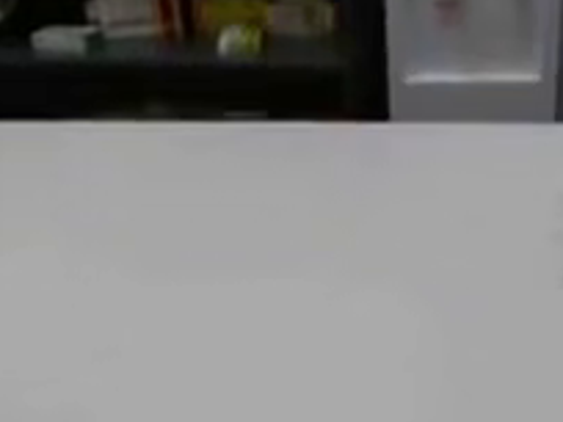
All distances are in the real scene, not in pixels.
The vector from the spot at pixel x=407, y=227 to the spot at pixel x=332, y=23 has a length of 55.4 in.
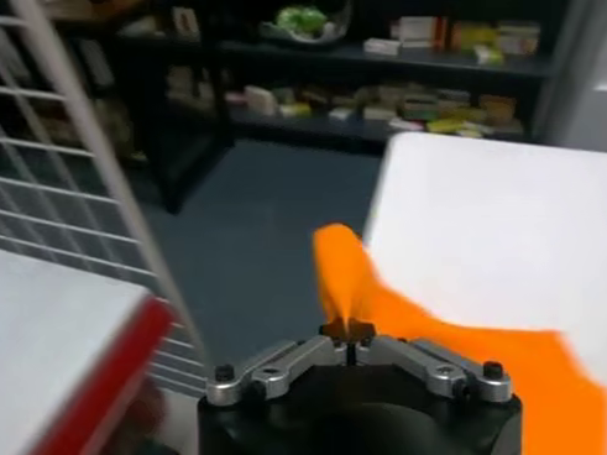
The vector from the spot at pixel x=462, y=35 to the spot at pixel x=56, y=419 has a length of 68.5 in.
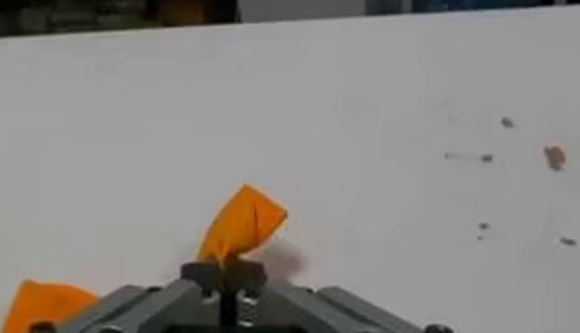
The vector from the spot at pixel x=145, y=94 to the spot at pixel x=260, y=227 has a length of 6.2 in.
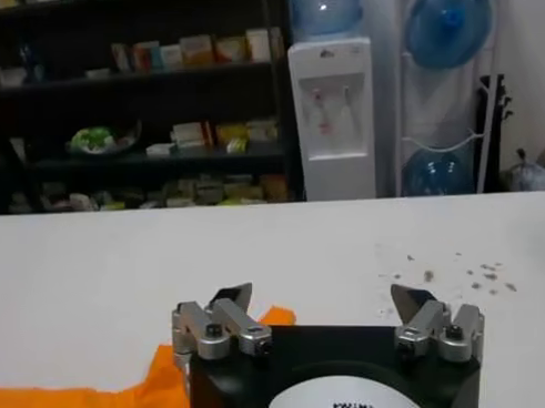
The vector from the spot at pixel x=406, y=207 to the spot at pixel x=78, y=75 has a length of 77.2 in.
